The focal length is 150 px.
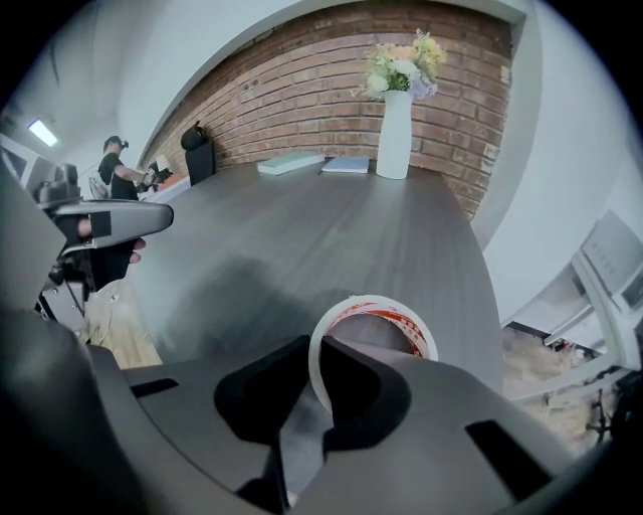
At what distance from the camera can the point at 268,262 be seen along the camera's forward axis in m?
0.182

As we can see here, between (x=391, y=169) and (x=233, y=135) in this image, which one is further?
(x=233, y=135)

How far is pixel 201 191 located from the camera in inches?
20.02

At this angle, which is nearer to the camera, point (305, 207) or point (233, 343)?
point (233, 343)

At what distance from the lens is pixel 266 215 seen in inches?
10.53

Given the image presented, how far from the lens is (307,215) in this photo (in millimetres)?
252

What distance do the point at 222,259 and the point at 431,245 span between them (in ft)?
0.959

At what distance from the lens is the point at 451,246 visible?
0.575ft

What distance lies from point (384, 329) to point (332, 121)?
723mm

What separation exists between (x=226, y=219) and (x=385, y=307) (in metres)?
0.319

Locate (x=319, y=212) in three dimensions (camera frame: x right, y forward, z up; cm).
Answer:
(0.1, 25.6, 8.5)

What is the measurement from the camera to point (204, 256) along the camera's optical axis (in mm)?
203

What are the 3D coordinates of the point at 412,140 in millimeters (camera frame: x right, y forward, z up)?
(337, 410, 437)

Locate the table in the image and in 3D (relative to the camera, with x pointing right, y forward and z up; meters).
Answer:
(301, 226), at (-0.027, 0.230, 0.054)

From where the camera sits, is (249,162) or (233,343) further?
(249,162)

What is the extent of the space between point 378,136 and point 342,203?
446 millimetres

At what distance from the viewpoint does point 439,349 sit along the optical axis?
0.096 meters

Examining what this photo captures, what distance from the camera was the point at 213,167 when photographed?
2.549ft
